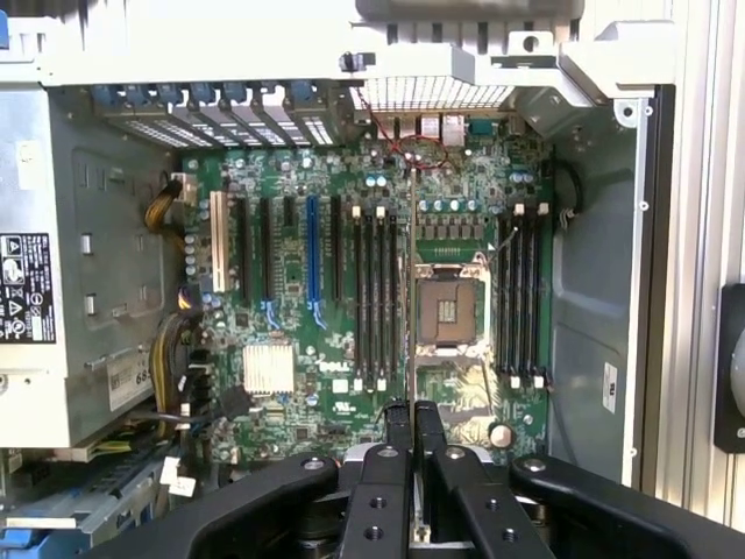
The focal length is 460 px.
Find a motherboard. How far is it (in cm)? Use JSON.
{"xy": [368, 274], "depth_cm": 40.0}
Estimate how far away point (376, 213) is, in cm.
38.9
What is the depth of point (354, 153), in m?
0.393
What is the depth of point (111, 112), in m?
0.288
